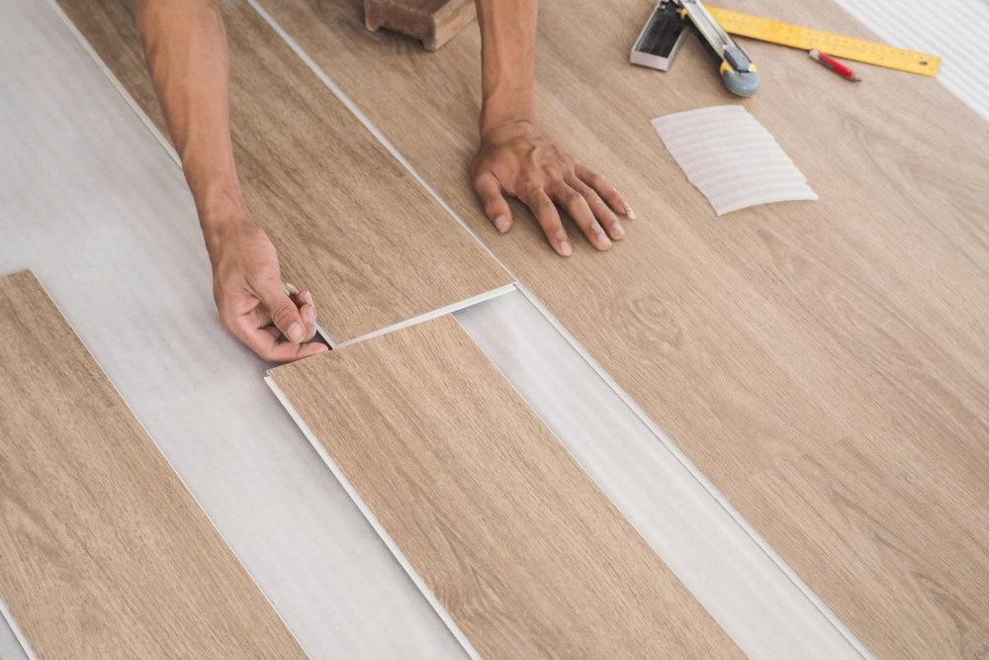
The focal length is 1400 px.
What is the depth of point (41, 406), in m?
1.167
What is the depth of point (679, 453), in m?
1.225
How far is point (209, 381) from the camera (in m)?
1.215
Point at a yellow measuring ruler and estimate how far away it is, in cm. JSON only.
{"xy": [826, 43], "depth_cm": 164.2}
